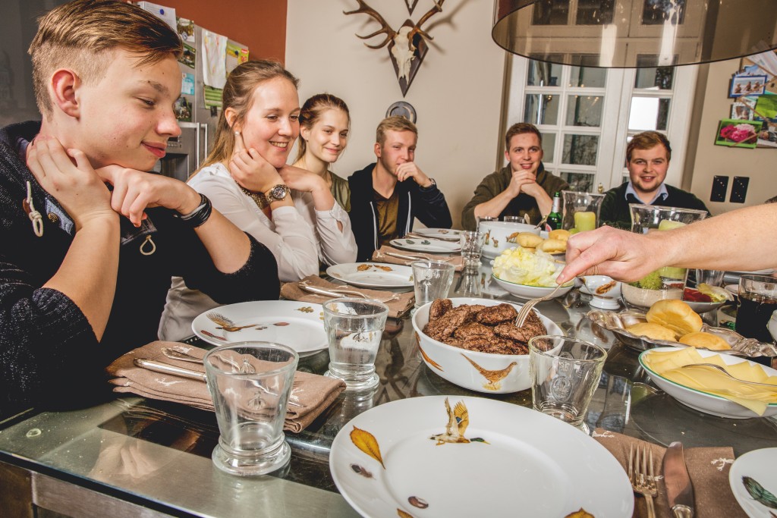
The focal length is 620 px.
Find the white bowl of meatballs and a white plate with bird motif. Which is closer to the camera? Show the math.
White bowl of meatballs: at (478, 343), depth ≈ 87.4 cm
White plate with bird motif: at (265, 324), depth ≈ 108.5 cm
Compare the depths: 87.4 < 108.5
Closer to the camera: white bowl of meatballs
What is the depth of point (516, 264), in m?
1.407
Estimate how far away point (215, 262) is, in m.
1.318
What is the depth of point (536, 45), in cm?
159.8
